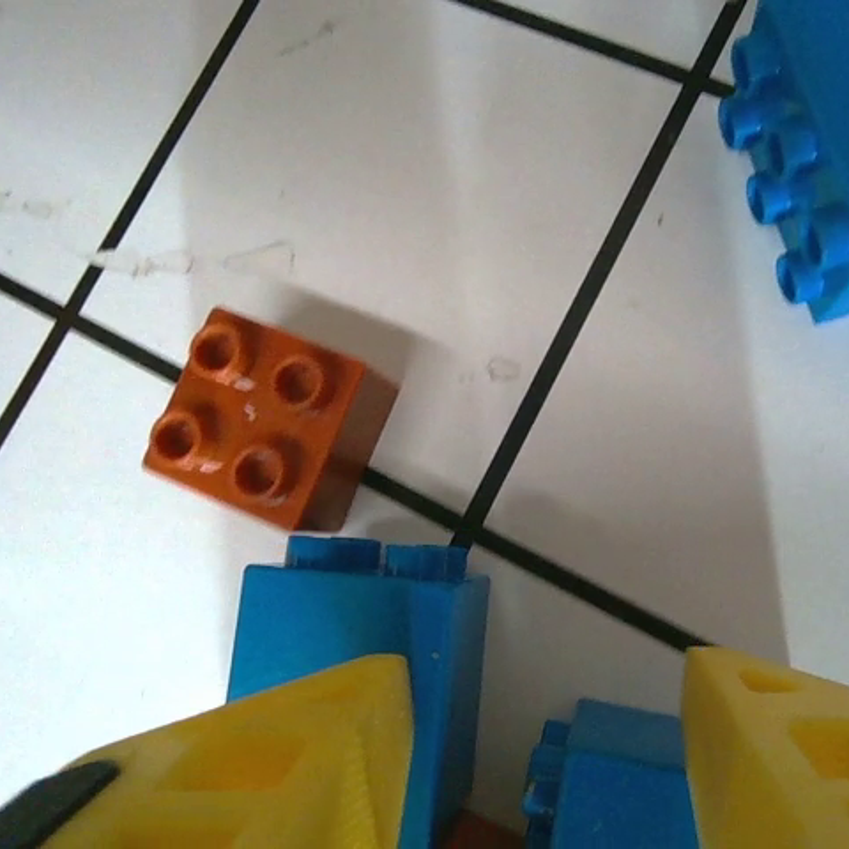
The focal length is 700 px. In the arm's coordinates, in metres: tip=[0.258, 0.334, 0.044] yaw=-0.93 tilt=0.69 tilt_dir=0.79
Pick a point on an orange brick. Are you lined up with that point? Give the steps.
Orange brick: at (269, 420)
Going straight down, the gripper lands at: (565, 662)
Gap right in the image ≈ -0.046 m
Gap up in the image ≈ 0.042 m
Image right, in the arm's axes = (cos(yaw), sin(yaw)) = (cos(-0.93), sin(-0.93)) = (0.598, -0.802)
Image up, in the arm's axes = (-sin(yaw), cos(yaw)) = (0.802, 0.598)
Move = gap right × image right + gap up × image up = -0.046 × (0.598, -0.802) + 0.042 × (0.802, 0.598) = (0.006, 0.062) m
Target = tip + move = (0.258, 0.334) + (0.006, 0.062) = (0.264, 0.396) m
Length of the move = √(0.006² + 0.062²) = 0.062 m
Lined up (within 0.02 m)? 0.062 ≥ 0.02, so no
